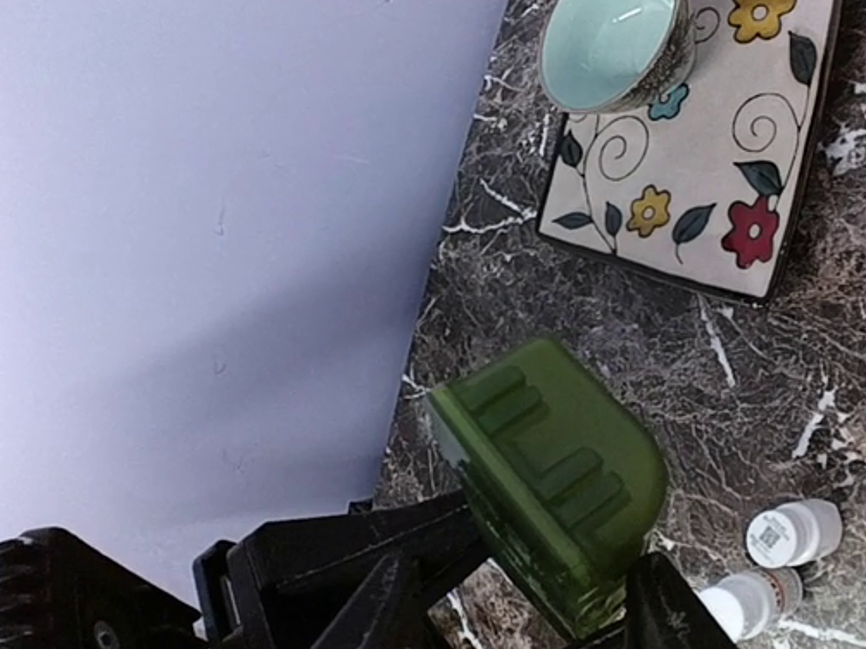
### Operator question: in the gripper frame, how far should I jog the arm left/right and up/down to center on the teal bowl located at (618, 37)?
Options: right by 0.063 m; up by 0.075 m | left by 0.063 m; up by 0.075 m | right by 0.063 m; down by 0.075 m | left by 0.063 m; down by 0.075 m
right by 0.063 m; up by 0.075 m

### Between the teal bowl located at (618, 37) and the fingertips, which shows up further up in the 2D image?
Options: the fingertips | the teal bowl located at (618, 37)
the teal bowl located at (618, 37)

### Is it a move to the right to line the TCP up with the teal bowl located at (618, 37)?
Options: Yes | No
Yes

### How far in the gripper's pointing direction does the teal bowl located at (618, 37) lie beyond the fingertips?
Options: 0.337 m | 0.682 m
0.337 m

